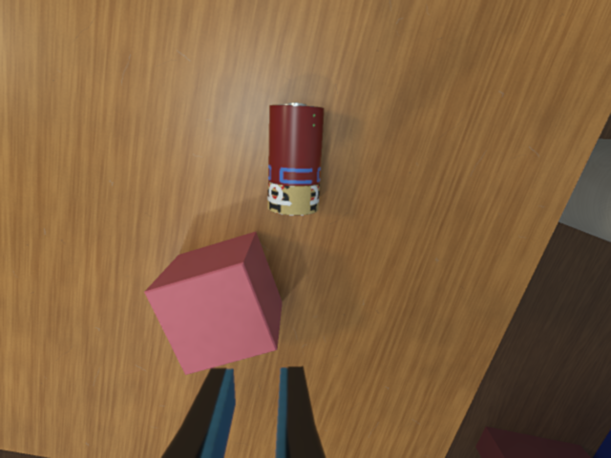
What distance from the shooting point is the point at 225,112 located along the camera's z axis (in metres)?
0.177

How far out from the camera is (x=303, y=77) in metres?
0.173

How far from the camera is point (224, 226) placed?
19.5 cm

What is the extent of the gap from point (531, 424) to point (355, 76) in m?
1.464

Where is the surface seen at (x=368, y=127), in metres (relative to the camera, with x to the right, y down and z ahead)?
(0.033, -0.053, 0.181)

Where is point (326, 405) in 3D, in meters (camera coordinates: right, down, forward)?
(0.014, 0.118, 0.233)

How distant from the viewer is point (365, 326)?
0.215m

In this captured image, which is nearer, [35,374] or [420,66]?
[420,66]

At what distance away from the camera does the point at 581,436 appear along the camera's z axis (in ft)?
3.972

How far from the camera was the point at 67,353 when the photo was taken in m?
0.218

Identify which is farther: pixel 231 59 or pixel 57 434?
pixel 57 434

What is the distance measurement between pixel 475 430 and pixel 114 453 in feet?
4.294

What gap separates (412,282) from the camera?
0.679 feet

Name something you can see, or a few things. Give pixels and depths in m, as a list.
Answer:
- cube (218, 303): 0.157 m
- battery (294, 157): 0.159 m

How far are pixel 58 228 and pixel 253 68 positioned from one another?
0.139 metres

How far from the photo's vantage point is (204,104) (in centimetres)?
17.6

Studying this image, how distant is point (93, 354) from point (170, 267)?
9.5 centimetres
